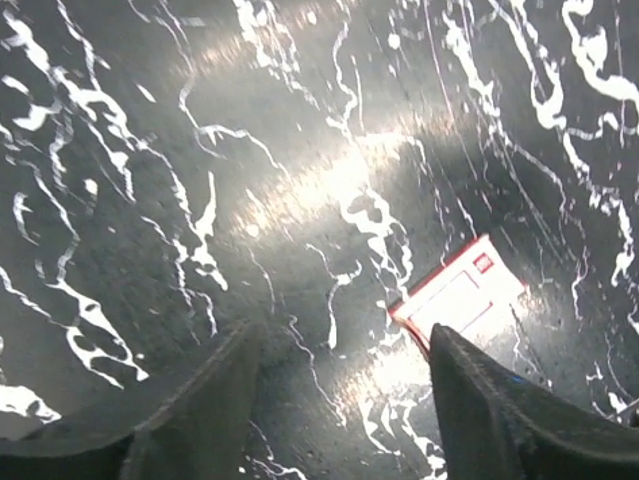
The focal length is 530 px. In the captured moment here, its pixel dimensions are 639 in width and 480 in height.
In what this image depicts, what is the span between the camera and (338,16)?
0.311 meters

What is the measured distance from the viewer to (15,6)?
0.996 ft

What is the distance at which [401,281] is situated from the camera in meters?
0.301

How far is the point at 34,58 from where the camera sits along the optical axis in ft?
0.991

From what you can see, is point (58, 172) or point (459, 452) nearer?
point (459, 452)

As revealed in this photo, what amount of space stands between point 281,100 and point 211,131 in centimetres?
4.3

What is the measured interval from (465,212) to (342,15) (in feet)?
0.440

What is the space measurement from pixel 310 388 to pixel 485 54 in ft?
0.721

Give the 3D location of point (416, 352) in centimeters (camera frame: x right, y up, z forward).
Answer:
(5.6, -6.4, 29.9)

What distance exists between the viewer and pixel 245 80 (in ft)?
1.005

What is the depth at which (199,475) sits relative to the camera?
0.315ft

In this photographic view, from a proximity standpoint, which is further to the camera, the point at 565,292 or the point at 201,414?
the point at 565,292

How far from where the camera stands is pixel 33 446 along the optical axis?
0.063m

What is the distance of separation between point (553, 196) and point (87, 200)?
10.48 inches

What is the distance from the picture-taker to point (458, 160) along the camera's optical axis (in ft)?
1.012

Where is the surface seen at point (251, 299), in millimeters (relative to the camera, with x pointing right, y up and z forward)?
(-37, -33, 297)

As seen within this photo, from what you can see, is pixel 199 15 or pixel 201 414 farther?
pixel 199 15

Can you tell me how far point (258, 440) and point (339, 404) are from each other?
0.049 meters

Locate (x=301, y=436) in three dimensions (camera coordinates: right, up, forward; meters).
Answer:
(-0.010, -0.110, 0.292)

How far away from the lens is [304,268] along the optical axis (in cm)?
30.0

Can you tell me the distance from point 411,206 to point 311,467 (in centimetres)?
15.9
